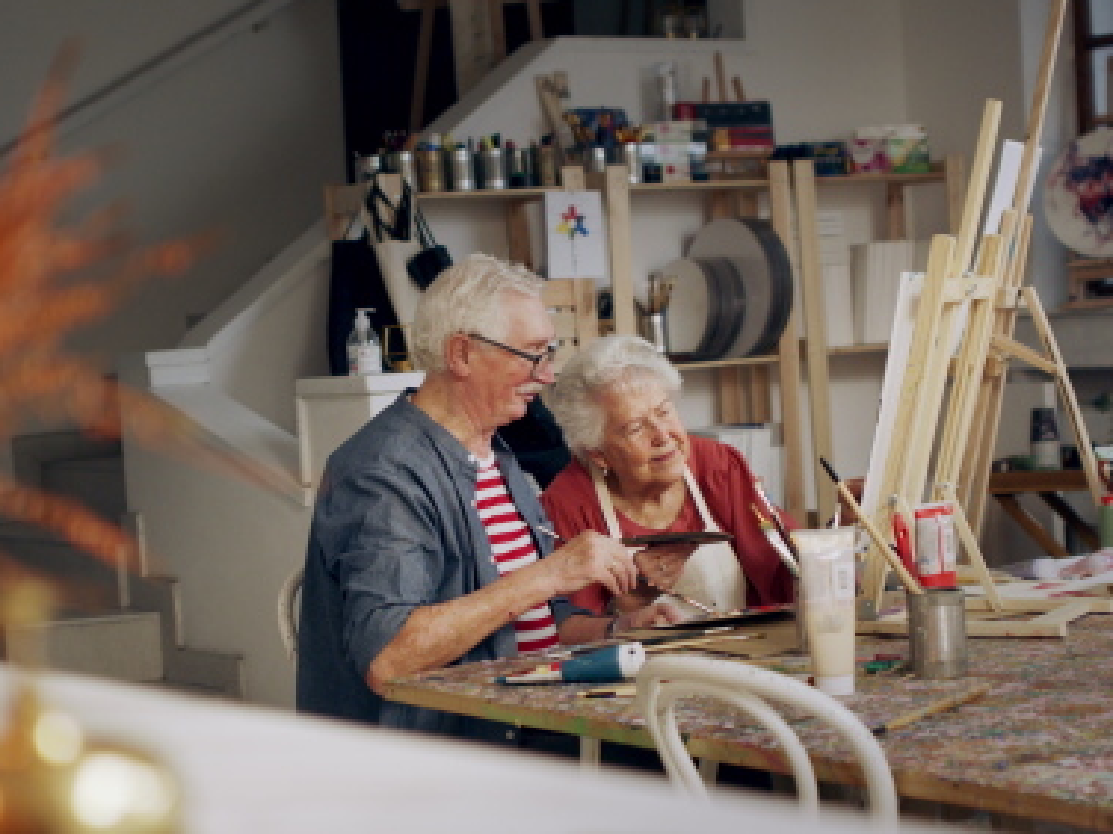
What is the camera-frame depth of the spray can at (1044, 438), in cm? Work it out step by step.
Opposite edges: (1044, 406), (1044, 469)
True size across the view ≈ 20.3 cm
Size in the image = 469 - 406 = 63 px
Focal length ≈ 2090 px
Distance = focal length * true size / size in the image = 2090 * 20.3 / 63 = 673.4 cm
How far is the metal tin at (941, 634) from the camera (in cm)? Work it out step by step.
Opposite edges: (936, 589), (939, 680)
True size across the view ≈ 11.9 cm
Size in the image = sqrt((939 - 936)^2 + (680 - 589)^2) = 91 px
Distance = focal length * true size / size in the image = 2090 * 11.9 / 91 = 273.3 cm
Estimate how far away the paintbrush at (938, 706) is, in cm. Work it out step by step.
Opposite edges: (873, 733), (990, 686)
True size across the view ≈ 15.2 cm
Size in the image = sqrt((990 - 873)^2 + (733 - 686)^2) = 126 px
Distance = focal length * true size / size in the image = 2090 * 15.2 / 126 = 252.1 cm
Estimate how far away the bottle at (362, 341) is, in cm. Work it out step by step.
Opposite edges: (362, 307), (365, 375)
True size across the view ≈ 20.5 cm
Size in the image = sqrt((365 - 362)^2 + (375 - 307)^2) = 68 px
Distance = focal length * true size / size in the image = 2090 * 20.5 / 68 = 630.1 cm
